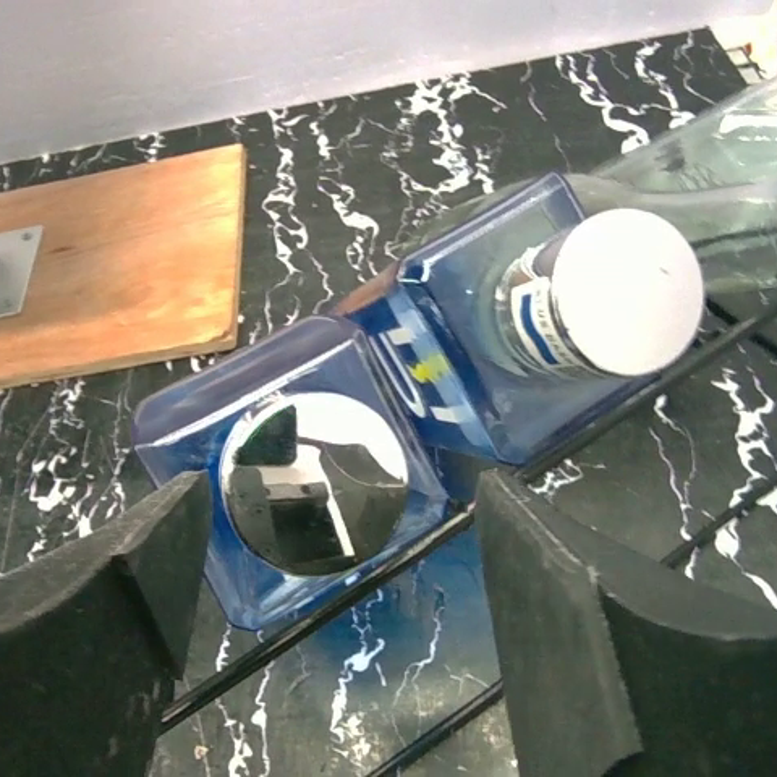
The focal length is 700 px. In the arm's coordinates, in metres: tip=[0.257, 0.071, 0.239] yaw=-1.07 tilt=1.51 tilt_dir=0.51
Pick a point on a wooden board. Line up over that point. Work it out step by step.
Wooden board: at (130, 306)
Going straight down, the gripper lands at: (315, 478)
Offset right in the image ~ -0.196 m
Offset up in the image ~ 0.284 m
Image right, in the arm's axes = (cos(yaw), sin(yaw)) = (cos(-1.07), sin(-1.07)) = (0.480, -0.877)
Image up, in the arm's axes = (-sin(yaw), cos(yaw)) = (0.877, 0.480)
Move = offset right * image right + offset up * image up = -0.196 * (0.480, -0.877) + 0.284 * (0.877, 0.480) = (0.155, 0.308) m
Goal = tip + move = (0.257, 0.071) + (0.155, 0.308) = (0.412, 0.379) m
Length of the move = sqrt(0.155**2 + 0.308**2) = 0.345 m
Lined up to begin with (within 0.02 m)? 0.345 >= 0.02, so no
